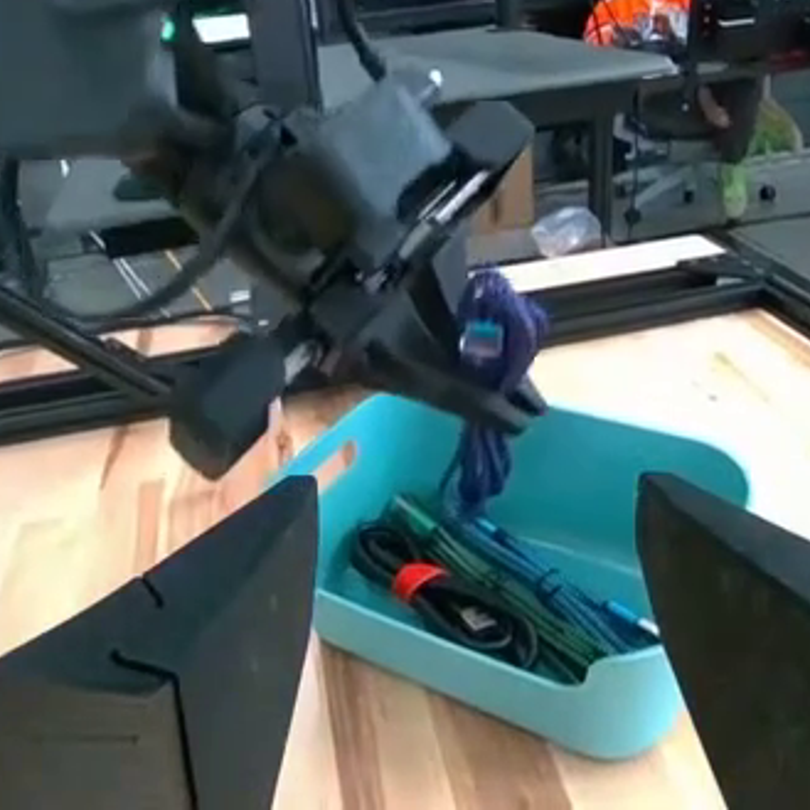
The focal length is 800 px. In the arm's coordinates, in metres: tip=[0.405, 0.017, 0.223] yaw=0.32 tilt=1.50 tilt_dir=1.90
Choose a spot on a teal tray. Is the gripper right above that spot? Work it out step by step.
Teal tray: at (569, 501)
Going straight down, the gripper lands: below the picture
Offset right in the picture ≈ 0.053 m
Offset up in the picture ≈ 0.264 m
Picture right, in the arm's axes = (cos(yaw), sin(yaw)) = (cos(0.32), sin(0.32)) = (0.949, 0.315)
Picture up, in the arm's axes = (-sin(yaw), cos(yaw)) = (-0.315, 0.949)
Move = offset right × picture right + offset up × picture up = 0.053 × (0.949, 0.315) + 0.264 × (-0.315, 0.949) = (-0.033, 0.267) m
Target = tip + move = (0.405, 0.017) + (-0.033, 0.267) = (0.372, 0.284) m
Distance to move = √((-0.033)² + 0.267²) = 0.269 m
Lined up (within 0.02 m)? 0.269 ≥ 0.02, so no
